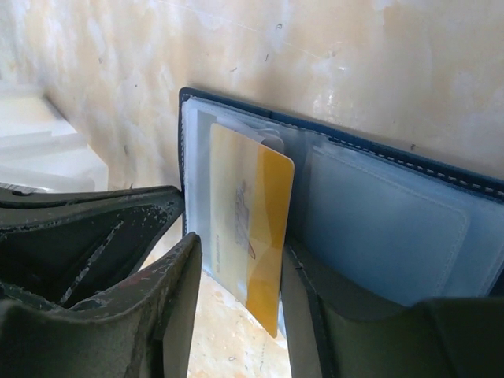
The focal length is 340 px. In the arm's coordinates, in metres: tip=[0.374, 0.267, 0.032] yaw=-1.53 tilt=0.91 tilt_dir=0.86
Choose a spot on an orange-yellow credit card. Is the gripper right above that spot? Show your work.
Orange-yellow credit card: pixel (251, 169)
Where the gripper would land: (246, 236)
Error right in the picture: about 0.004 m
Error up in the picture: about 0.032 m
Picture right, in the arm's axes = (cos(yaw), sin(yaw)) = (cos(-1.53), sin(-1.53)) = (0.041, -0.999)
Picture up, in the arm's axes = (-sin(yaw), cos(yaw)) = (0.999, 0.041)
Move = error right * picture right + error up * picture up = 0.004 * (0.041, -0.999) + 0.032 * (0.999, 0.041) = (0.032, -0.003) m
New position = tip + move = (0.374, 0.267) + (0.032, -0.003) = (0.406, 0.264) m
Length of the move = sqrt(0.032^2 + (-0.003)^2) = 0.032 m
Lined up (within 0.02 m)? 0.032 >= 0.02, so no
